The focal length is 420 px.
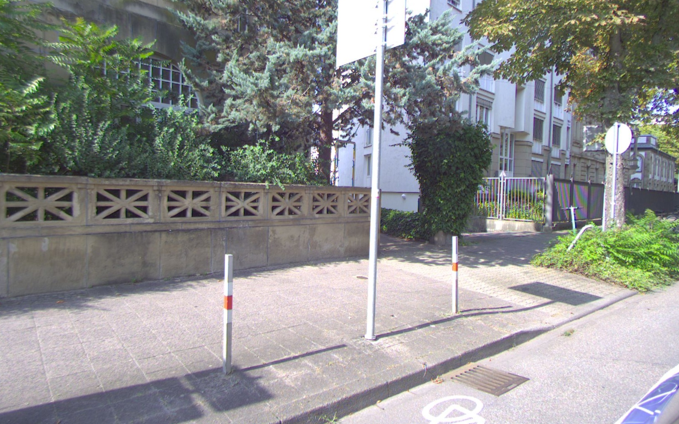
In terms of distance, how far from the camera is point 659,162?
59338mm

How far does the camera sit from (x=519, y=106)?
28199 mm

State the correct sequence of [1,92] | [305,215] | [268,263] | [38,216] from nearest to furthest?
[1,92] → [38,216] → [268,263] → [305,215]

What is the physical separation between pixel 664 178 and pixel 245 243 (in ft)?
245

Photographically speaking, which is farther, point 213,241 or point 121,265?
point 213,241

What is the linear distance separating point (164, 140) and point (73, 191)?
5.01 feet

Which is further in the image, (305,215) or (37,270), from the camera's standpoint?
(305,215)

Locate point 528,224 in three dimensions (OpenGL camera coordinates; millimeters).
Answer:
(7532, -463, -17139)

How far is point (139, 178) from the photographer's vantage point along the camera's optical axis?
21.2ft

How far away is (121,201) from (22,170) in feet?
4.21

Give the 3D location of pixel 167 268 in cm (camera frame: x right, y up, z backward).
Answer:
(-246, -78, -582)

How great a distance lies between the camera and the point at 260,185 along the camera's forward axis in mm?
6852

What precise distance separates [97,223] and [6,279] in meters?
1.10

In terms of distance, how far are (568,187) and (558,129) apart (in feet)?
59.3

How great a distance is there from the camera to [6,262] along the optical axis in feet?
14.8

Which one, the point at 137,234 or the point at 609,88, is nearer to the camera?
the point at 137,234

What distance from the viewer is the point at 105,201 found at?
5.87 metres

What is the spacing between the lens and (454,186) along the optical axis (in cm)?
1047

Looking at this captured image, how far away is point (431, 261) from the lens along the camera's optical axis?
27.9 feet

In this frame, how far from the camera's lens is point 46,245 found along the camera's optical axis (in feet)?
15.6

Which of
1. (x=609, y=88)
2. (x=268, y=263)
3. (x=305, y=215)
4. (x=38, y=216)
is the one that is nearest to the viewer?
(x=38, y=216)

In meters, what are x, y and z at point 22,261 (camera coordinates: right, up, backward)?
(-3.66, -0.55, -4.61)

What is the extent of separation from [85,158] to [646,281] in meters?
9.09
